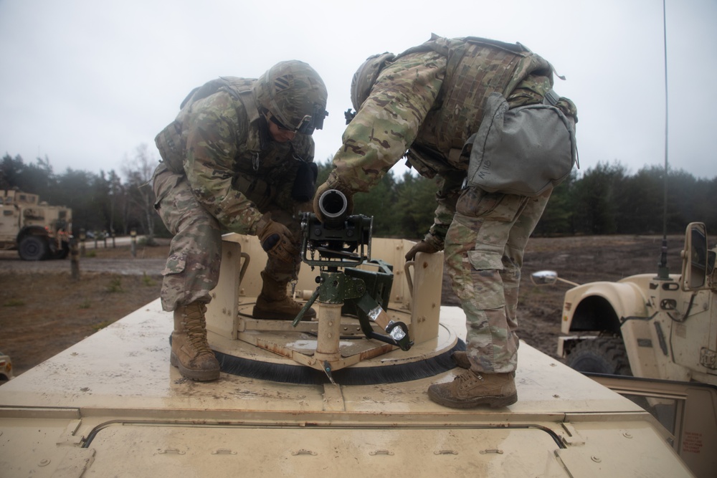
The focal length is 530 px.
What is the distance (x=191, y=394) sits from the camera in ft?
7.23

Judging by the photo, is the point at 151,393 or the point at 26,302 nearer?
the point at 151,393

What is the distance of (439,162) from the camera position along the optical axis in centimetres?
275

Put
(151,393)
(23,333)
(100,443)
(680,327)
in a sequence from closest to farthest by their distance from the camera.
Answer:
1. (100,443)
2. (151,393)
3. (680,327)
4. (23,333)

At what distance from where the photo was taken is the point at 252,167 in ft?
10.3

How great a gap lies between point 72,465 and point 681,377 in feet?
12.0

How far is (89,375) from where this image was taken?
238cm

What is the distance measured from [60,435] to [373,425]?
3.65 ft

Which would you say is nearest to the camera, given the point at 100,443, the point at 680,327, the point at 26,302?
the point at 100,443

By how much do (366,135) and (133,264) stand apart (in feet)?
55.3

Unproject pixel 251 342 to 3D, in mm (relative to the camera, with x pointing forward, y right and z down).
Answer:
(2811, -564, 547)

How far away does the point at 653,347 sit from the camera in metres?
3.88

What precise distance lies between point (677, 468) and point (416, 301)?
1.37 m

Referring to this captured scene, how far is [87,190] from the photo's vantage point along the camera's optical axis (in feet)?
105

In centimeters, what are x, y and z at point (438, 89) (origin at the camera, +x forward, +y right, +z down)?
(236, 35, -66)

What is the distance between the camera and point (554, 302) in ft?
36.2

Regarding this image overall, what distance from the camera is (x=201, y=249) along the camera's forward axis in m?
2.63

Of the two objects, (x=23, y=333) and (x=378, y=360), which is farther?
(x=23, y=333)

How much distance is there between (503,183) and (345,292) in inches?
32.5

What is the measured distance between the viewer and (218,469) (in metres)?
1.75

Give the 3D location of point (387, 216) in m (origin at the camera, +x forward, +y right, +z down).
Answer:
(10.50, 0.57, -0.44)

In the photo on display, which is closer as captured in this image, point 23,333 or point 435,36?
point 435,36

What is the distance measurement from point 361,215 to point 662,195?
1440 cm
